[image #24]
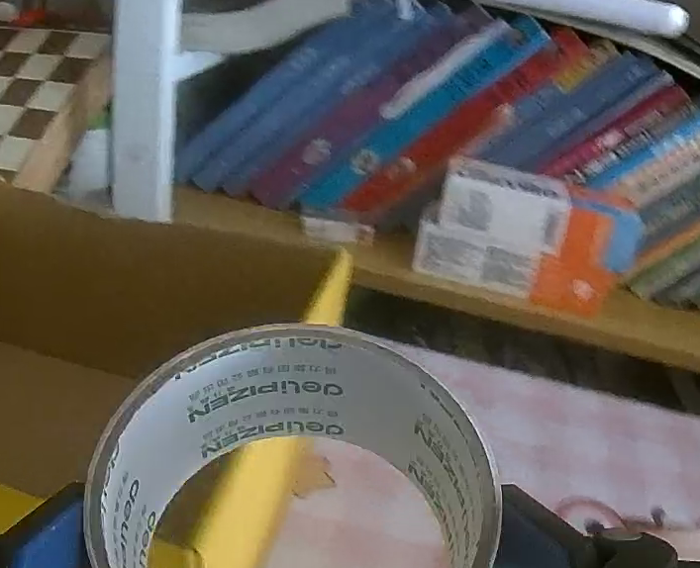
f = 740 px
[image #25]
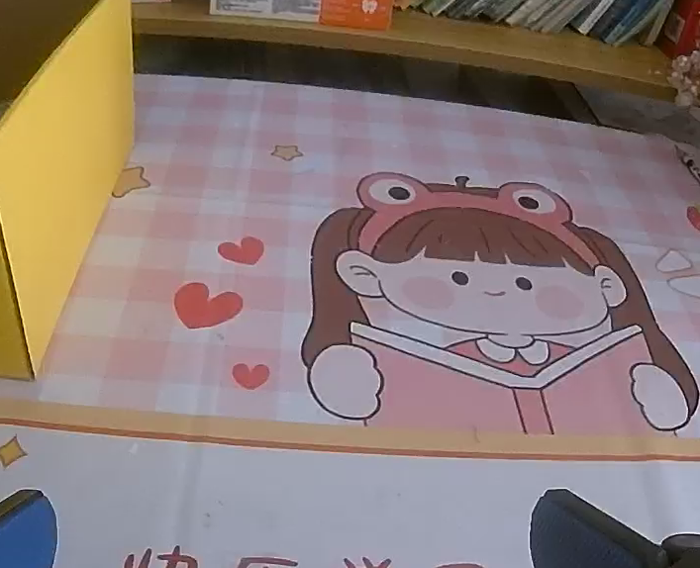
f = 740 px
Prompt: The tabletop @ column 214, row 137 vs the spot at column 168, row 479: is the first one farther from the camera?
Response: yep

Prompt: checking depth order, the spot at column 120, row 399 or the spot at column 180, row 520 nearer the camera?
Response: spot at column 180, row 520

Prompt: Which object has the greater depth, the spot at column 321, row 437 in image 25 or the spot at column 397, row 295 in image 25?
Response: spot at column 397, row 295 in image 25

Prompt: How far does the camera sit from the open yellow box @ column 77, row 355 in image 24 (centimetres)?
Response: 44.2

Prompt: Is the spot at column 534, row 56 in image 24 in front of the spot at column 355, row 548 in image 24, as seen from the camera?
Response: nope

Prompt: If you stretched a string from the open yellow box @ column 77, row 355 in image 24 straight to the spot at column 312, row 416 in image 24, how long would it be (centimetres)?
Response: 32.1

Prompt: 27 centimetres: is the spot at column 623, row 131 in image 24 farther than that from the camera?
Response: yep

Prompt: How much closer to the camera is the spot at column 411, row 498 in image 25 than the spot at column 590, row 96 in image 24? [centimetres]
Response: 22.9

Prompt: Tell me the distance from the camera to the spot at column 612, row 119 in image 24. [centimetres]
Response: 51.5

